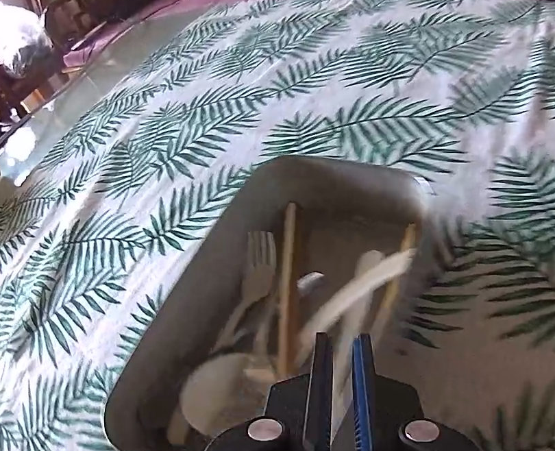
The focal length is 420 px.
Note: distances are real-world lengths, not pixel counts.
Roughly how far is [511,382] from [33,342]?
0.383 m

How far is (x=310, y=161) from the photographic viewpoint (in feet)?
0.901

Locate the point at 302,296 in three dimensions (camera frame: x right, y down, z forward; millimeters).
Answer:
(16, 45, 268)

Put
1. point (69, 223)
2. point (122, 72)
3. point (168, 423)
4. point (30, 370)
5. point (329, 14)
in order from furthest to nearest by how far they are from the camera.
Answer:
point (122, 72) > point (329, 14) > point (69, 223) > point (30, 370) > point (168, 423)

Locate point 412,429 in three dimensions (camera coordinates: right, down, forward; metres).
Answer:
(0.026, 0.042, 0.076)

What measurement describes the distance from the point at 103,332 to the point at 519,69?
45.2 cm

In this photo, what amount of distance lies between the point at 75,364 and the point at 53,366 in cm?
3.0

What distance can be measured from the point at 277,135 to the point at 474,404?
0.948 feet

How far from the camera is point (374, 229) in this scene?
0.278 m

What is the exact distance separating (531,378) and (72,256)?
0.400 metres

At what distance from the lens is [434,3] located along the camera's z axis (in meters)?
0.498

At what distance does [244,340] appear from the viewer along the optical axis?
0.261 meters

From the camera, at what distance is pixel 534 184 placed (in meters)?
0.263

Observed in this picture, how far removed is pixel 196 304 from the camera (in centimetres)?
25.5

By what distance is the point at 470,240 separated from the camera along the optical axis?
0.253 meters

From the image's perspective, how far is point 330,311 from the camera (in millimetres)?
228

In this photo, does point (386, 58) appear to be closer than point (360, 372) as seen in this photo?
No

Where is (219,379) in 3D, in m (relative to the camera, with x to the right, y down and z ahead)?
(-0.035, 0.087, 0.230)

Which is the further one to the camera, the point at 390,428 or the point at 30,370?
the point at 30,370

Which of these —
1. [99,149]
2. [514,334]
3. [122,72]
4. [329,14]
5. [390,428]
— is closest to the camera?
[390,428]

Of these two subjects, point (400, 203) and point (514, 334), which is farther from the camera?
point (400, 203)

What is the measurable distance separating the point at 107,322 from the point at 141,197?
13.8 centimetres

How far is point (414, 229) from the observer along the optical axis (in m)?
0.263
